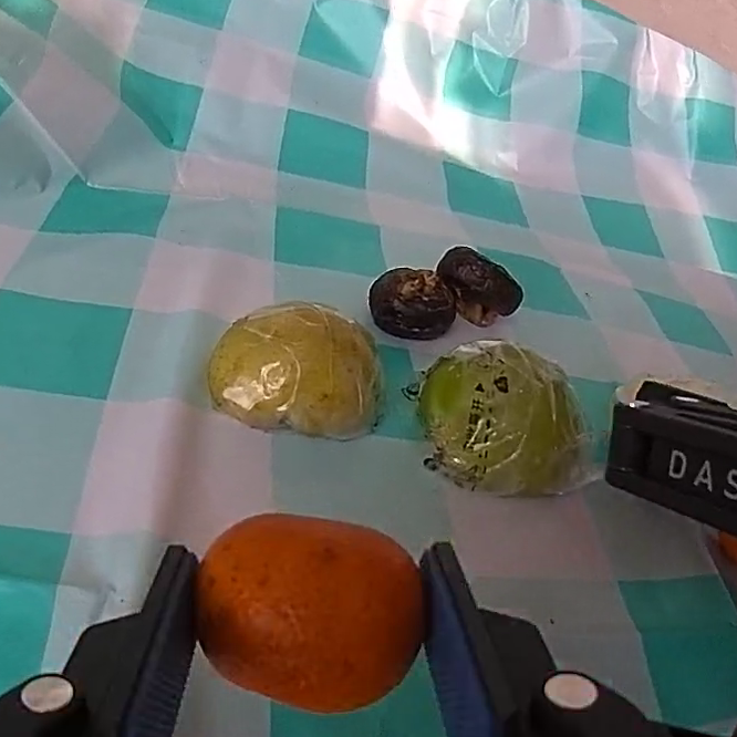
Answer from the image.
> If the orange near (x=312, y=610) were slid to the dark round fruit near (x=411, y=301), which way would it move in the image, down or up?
Up
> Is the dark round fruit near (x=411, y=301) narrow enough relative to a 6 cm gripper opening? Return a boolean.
True
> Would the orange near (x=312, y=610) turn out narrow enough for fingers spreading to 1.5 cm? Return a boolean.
False
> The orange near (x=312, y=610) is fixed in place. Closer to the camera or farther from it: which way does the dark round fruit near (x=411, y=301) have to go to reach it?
Closer
